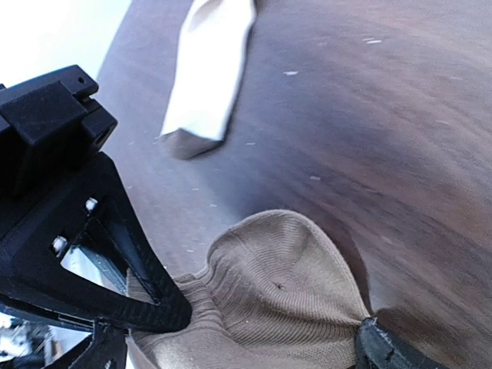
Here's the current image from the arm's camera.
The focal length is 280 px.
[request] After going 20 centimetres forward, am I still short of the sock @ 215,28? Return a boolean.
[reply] False
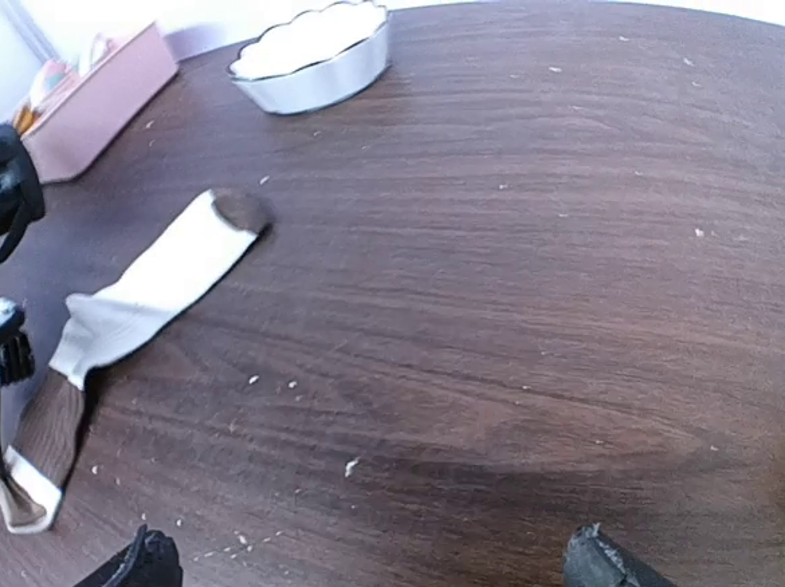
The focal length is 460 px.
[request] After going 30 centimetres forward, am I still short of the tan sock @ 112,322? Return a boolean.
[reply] False
